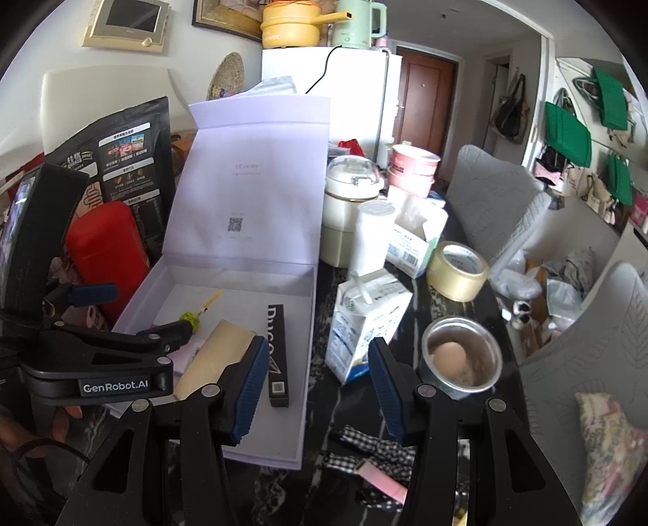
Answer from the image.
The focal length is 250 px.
### At what distance from the camera does the point at [430, 92] appear?
Roughly 255.3 cm.

### Hey, which is nearer the camera, the point at [136, 343] or the dark table located at [320, 482]?
The point at [136, 343].

### The point at [423, 282] is how far from the camera?
Roughly 38.5 cm.

### What's the distance from my viewpoint to the point at [289, 319]?
Roughly 30.9 cm.

### Give the depth of the point at [498, 308] relative to the camera.
Roughly 34.7 cm.

### How far into the scene is the point at [128, 156], counting from the camera?
Roughly 24.7 cm.

